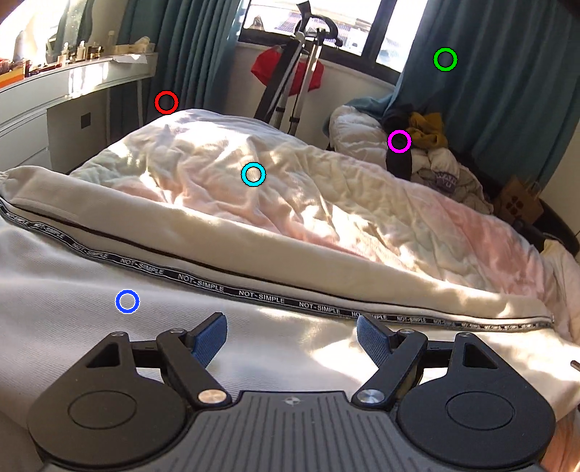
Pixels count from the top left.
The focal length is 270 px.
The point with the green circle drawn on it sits 1033 millimeters from the camera.
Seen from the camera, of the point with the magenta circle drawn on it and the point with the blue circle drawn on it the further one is the point with the magenta circle drawn on it.
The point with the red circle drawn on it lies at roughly 1436 millimeters from the camera.
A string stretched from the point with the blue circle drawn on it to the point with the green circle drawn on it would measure 1696 millimeters.
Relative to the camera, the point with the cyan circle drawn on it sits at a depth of 414 millimeters.
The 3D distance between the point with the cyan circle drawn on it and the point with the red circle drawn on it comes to 1537 millimeters.
